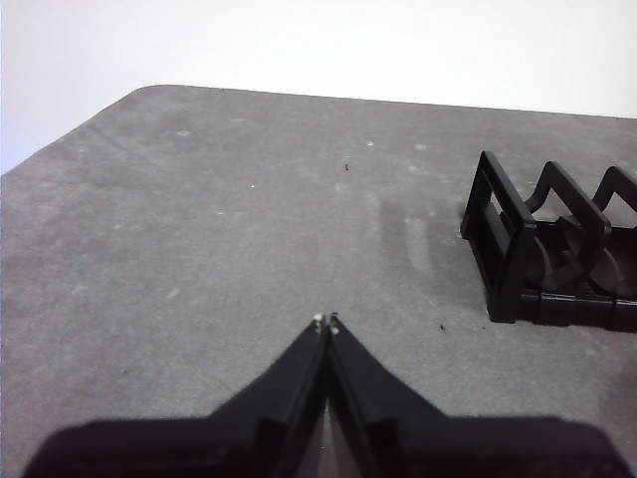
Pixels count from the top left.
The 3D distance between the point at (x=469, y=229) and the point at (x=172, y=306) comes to 254 millimeters.
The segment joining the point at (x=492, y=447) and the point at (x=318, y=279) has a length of 287 millimeters.
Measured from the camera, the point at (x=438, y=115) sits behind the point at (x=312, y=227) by 300 millimeters.
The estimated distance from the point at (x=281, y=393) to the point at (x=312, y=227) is 315 millimeters.
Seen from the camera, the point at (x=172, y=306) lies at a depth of 305 millimeters.
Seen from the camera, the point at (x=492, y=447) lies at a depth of 53 millimeters.
